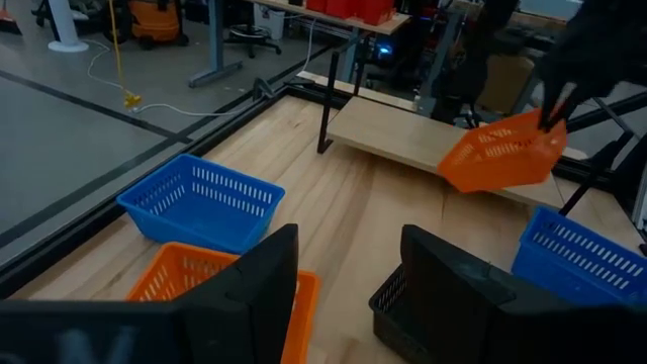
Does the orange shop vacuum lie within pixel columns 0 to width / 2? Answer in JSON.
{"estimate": "yes"}

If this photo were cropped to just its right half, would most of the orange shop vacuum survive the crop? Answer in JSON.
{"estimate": "no"}

